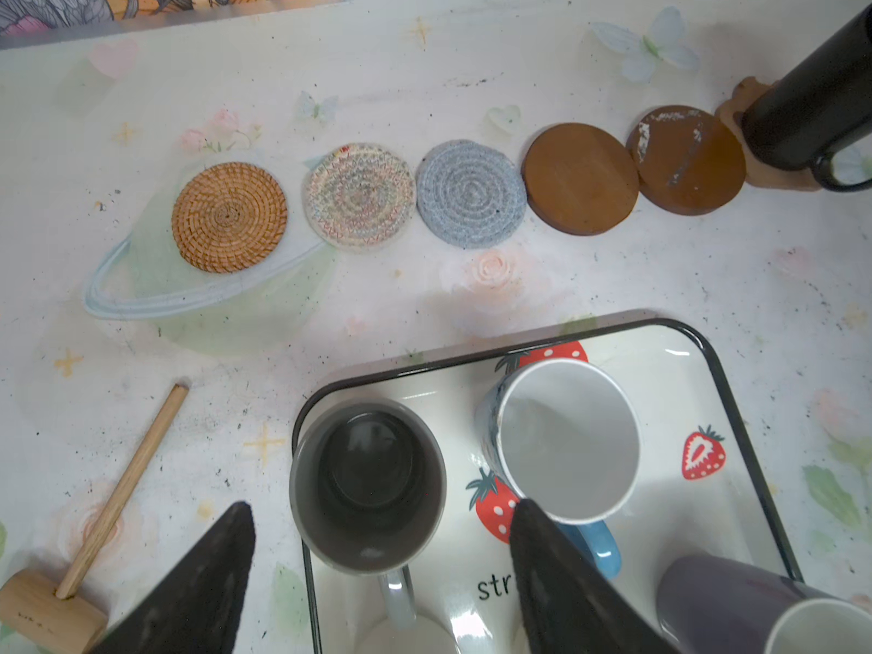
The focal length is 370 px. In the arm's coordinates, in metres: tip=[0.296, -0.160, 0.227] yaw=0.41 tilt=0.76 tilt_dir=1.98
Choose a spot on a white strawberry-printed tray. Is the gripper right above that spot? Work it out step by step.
White strawberry-printed tray: pixel (697, 505)
Spot straight below the gripper: (381, 464)
Error right in the picture ≈ 0.250 m
Error up in the picture ≈ -0.031 m
Picture right, in the arm's axes = (cos(yaw), sin(yaw)) = (cos(0.41), sin(0.41)) = (0.917, 0.399)
Picture up, in the arm's axes = (-sin(yaw), cos(yaw)) = (-0.399, 0.917)
Move = error right × picture right + error up × picture up = 0.250 × (0.917, 0.399) + (-0.031) × (-0.399, 0.917) = (0.242, 0.071) m
New position = tip + move = (0.296, -0.160) + (0.242, 0.071) = (0.538, -0.089) m
Distance to move = √(0.242² + 0.071²) = 0.252 m
Lined up (within 0.02 m)? 0.252 ≥ 0.02, so no
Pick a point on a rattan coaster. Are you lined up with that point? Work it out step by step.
Rattan coaster: pixel (229, 210)
Spot straight below the gripper: (381, 464)
Error right in the picture ≈ -0.143 m
Error up in the picture ≈ 0.213 m
Picture right, in the arm's axes = (cos(yaw), sin(yaw)) = (cos(0.41), sin(0.41)) = (0.917, 0.399)
Picture up, in the arm's axes = (-sin(yaw), cos(yaw)) = (-0.399, 0.917)
Move = error right × picture right + error up × picture up = -0.143 × (0.917, 0.399) + 0.213 × (-0.399, 0.917) = (-0.216, 0.138) m
New position = tip + move = (0.296, -0.160) + (-0.216, 0.138) = (0.080, -0.022) m
Distance to move = √((-0.216)² + 0.138²) = 0.256 m
Lined up (within 0.02 m)? 0.256 ≥ 0.02, so no
